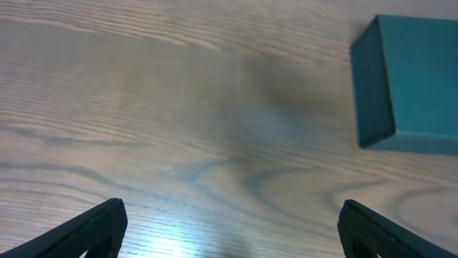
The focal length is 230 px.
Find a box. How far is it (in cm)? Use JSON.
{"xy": [404, 49], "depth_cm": 31.1}
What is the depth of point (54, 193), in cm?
32.5
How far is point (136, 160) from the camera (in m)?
0.341
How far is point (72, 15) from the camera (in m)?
0.414
